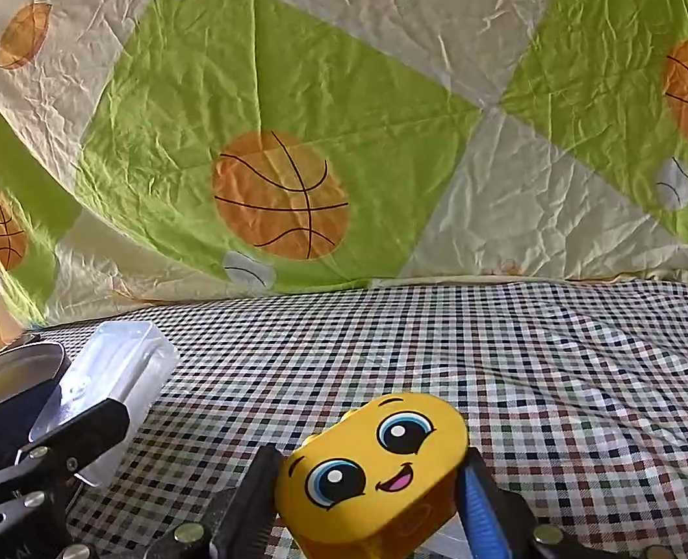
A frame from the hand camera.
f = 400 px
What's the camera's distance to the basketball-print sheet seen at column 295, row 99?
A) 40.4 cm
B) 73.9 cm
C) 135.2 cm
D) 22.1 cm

A

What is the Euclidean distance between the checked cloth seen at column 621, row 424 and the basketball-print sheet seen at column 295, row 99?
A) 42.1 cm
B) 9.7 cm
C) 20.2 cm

A

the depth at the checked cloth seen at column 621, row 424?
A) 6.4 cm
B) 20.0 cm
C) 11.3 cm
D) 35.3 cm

B

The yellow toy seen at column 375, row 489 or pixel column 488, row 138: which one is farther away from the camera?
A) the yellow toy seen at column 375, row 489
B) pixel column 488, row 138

B

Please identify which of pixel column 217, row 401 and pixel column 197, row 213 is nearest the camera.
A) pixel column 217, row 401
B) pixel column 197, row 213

A

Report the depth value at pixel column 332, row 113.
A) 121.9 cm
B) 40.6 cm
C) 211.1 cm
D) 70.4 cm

B

